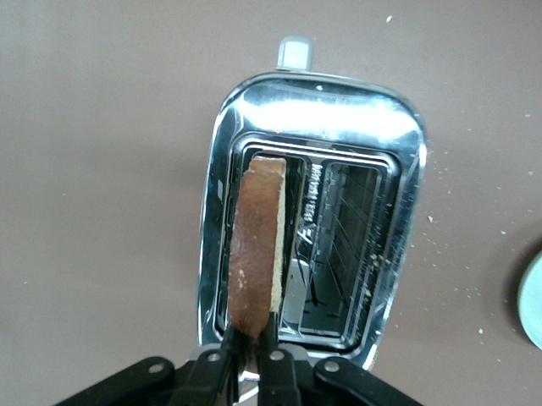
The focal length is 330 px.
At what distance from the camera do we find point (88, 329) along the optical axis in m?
0.474

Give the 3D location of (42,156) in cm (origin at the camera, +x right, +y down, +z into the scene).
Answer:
(-29.2, -6.4, 41.1)

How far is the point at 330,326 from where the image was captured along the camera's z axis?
0.866ft

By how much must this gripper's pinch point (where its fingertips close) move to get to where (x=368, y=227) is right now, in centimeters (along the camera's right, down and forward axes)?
(7.9, -4.7, 7.4)

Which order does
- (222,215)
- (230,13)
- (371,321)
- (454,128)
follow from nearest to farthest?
(222,215) < (371,321) < (230,13) < (454,128)

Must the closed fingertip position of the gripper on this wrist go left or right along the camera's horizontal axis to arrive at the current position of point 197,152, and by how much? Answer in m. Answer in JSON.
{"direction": "left", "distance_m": 0.084}

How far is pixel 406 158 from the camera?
0.223m

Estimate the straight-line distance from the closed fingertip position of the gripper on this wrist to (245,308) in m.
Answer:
0.034

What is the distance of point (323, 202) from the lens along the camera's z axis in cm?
23.5

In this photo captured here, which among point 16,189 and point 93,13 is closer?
point 93,13

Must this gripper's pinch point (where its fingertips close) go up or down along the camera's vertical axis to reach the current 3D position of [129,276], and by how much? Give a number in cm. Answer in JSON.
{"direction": "down", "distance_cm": 3.4}

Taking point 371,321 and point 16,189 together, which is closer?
point 371,321

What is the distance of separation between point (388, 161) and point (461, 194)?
0.246 meters

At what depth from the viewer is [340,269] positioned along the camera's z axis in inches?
10.18

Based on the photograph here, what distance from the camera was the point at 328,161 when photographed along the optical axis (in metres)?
0.224

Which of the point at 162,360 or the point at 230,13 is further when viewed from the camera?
the point at 230,13

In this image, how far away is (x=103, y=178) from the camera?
1.367 feet

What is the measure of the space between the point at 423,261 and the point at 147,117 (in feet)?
1.311

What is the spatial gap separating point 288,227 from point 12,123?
1.280 ft

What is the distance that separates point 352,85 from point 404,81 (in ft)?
0.679

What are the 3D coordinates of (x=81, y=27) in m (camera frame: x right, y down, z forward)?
(-0.221, -0.206, 0.374)

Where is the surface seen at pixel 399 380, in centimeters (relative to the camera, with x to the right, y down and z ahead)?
(18.7, 25.8, 48.4)

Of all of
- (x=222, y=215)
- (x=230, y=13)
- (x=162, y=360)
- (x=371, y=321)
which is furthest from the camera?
(x=230, y=13)

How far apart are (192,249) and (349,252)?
250 millimetres

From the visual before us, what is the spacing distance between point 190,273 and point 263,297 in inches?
13.20

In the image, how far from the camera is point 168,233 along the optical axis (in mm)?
433

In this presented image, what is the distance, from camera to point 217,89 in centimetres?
38.7
